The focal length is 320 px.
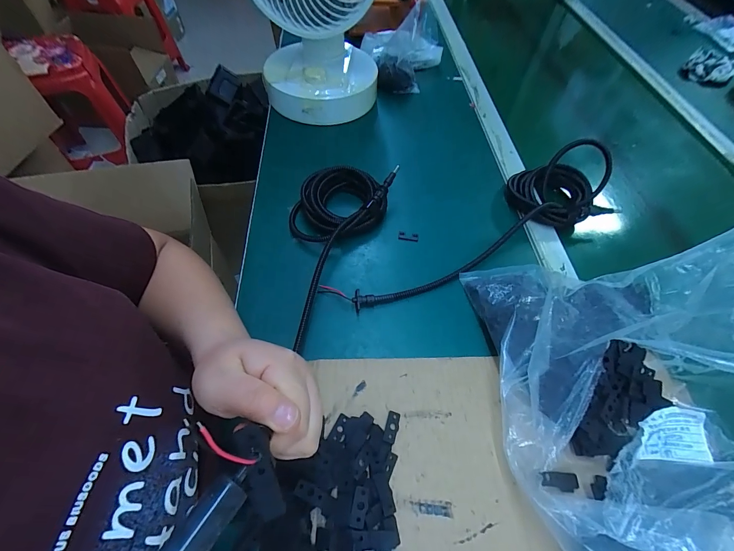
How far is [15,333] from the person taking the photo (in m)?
0.167

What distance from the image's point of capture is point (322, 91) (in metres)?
0.571

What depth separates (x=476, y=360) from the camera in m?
0.367

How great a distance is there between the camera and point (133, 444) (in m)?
0.187

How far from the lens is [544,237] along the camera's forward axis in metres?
0.471

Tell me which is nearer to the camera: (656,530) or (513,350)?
(656,530)

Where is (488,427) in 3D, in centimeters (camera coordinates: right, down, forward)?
(12.3, 15.4, 32.8)

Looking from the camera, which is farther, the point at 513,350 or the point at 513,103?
the point at 513,103

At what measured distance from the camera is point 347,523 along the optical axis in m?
0.265

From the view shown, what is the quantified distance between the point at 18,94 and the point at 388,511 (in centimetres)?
156.4

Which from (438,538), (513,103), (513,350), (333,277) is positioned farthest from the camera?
(513,103)

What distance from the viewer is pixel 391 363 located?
0.361 metres

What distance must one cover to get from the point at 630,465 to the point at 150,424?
1.121 ft

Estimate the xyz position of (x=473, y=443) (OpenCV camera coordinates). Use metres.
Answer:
(0.105, 0.165, 0.319)

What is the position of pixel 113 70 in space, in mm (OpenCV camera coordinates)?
(-1281, -1033, 1634)

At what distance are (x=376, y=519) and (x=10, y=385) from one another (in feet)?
0.865

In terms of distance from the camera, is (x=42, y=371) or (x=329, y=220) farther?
(x=329, y=220)

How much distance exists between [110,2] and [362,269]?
240.9 cm

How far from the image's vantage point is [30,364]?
6.63 inches

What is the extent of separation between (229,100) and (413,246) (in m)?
1.017

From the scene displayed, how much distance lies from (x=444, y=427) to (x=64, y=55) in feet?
6.033

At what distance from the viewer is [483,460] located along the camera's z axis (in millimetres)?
312

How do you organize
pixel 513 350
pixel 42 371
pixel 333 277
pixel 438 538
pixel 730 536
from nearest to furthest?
pixel 42 371
pixel 730 536
pixel 438 538
pixel 513 350
pixel 333 277
